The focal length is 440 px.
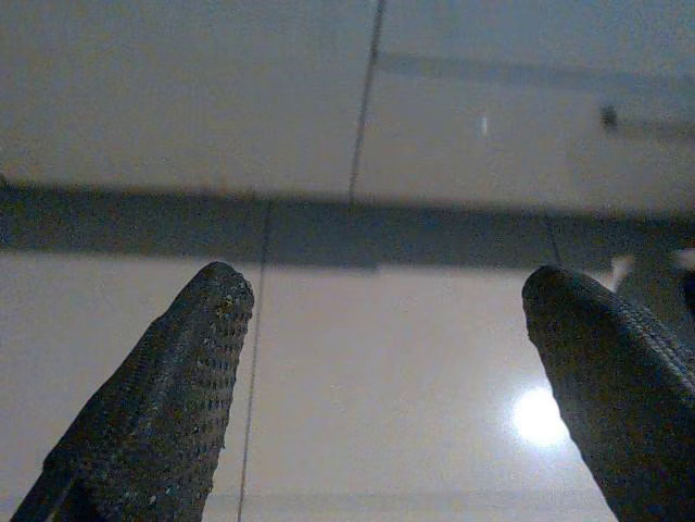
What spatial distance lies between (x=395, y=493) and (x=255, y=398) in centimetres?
23.3

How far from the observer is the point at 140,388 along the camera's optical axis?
0.201ft

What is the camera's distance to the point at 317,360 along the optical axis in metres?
0.673

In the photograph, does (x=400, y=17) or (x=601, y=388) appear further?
(x=400, y=17)

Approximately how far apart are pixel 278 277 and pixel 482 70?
0.437m

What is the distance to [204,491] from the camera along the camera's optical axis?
2.96 inches

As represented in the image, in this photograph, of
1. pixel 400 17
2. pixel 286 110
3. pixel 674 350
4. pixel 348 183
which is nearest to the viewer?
pixel 674 350

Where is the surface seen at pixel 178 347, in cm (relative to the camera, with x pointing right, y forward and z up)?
(-2.7, 6.8, -1.3)

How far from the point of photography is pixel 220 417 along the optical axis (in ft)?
0.269

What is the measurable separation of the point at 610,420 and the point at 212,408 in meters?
0.067

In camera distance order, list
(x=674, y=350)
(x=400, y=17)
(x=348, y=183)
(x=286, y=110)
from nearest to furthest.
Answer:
(x=674, y=350) → (x=400, y=17) → (x=286, y=110) → (x=348, y=183)

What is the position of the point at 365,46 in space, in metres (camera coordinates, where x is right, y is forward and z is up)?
(0.014, 0.467, 0.231)

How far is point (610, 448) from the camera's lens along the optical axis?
0.071 metres

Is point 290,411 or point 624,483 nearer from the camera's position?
point 624,483

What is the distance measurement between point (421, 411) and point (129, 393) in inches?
24.95

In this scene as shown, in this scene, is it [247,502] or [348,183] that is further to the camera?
[348,183]

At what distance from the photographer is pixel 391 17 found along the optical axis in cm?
44.1

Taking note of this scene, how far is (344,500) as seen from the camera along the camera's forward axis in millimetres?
578

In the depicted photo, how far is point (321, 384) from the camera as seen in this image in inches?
25.75

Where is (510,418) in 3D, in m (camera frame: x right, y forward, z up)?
(0.237, 0.652, -0.233)

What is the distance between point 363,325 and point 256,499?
0.940 ft

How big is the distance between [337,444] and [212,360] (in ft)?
1.925

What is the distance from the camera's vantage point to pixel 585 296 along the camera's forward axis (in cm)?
7.9
